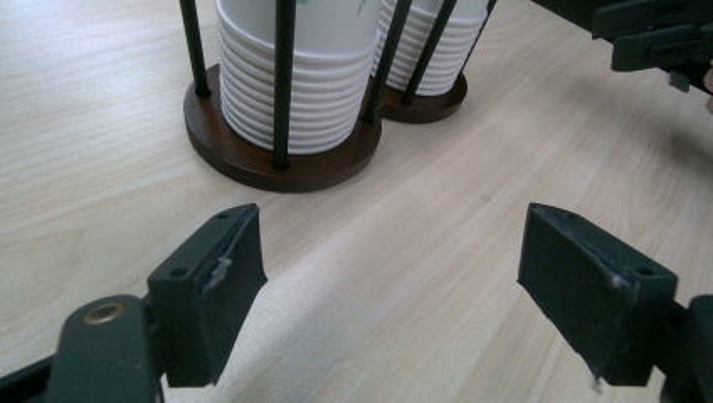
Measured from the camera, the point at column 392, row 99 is 23.4 centimeters away.
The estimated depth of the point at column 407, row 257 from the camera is 17.2 centimeters.
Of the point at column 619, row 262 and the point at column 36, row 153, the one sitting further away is the point at column 36, row 153.
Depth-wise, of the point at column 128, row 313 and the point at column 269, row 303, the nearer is the point at column 128, row 313.
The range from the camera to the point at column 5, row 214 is 14.0 centimeters.
